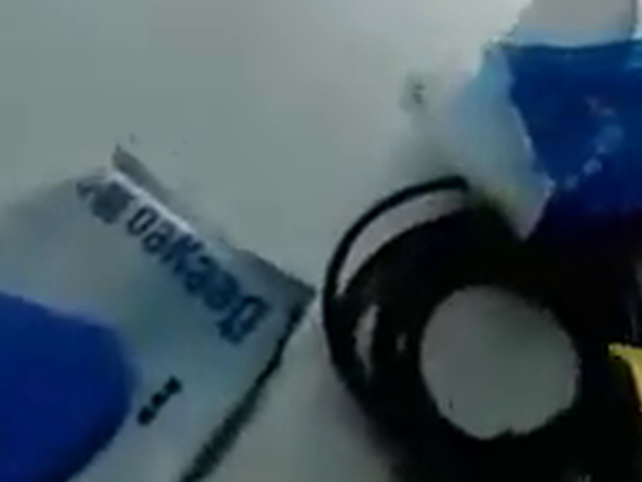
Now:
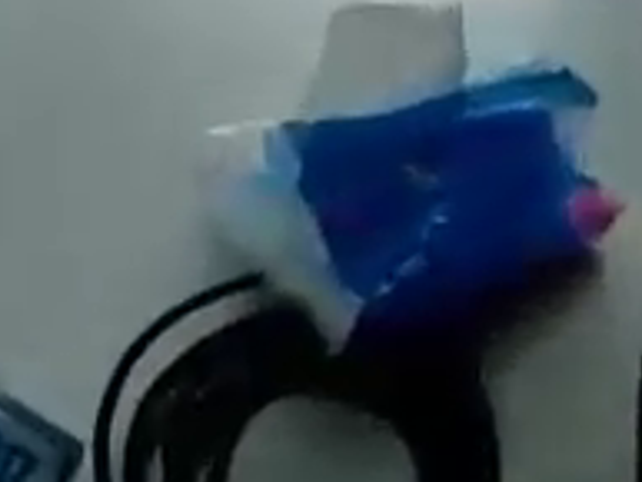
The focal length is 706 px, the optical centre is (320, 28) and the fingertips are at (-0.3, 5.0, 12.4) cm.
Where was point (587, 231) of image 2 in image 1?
out of view
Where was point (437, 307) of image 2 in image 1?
[606, 215]
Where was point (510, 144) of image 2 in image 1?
out of view
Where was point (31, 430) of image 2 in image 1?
[268, 281]
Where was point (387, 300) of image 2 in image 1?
[570, 196]
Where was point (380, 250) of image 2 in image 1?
[569, 154]
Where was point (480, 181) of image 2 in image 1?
[640, 120]
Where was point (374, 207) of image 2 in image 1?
[565, 121]
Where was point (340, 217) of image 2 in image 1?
[540, 124]
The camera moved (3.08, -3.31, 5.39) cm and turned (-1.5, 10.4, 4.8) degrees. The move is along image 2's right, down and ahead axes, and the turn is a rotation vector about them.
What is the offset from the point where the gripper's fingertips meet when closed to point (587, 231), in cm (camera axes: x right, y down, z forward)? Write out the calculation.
Same point in image 1: out of view, so can't triangulate
Depth ≈ 22.9 cm
Right of the camera ≈ 9.4 cm
Down from the camera ≈ 7.1 cm
From the fingertips = (right, down, depth) - fingertips = (9.4, 7.1, 22.9) - (-0.3, 5.0, 12.4) = (9.7, 2.1, 10.5) cm
Would the fingertips close on that exact spot? no
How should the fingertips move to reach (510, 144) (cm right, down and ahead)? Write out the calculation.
Same point in image 1: out of view, so can't triangulate
Depth ≈ 21.0 cm
Right of the camera ≈ 5.9 cm
Down from the camera ≈ 3.6 cm
From the fingertips = (right, down, depth) - fingertips = (5.9, 3.6, 21.0) - (-0.3, 5.0, 12.4) = (6.2, -1.4, 8.6) cm
Would the fingertips close on that exact spot? no
